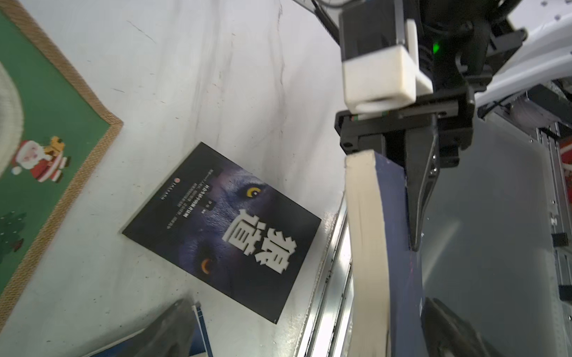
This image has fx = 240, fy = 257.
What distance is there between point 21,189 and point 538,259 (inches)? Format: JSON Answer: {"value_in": 33}
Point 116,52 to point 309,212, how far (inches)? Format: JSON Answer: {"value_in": 15}
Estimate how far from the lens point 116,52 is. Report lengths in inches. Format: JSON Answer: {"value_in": 15}
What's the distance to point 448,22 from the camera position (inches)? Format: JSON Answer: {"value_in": 7}
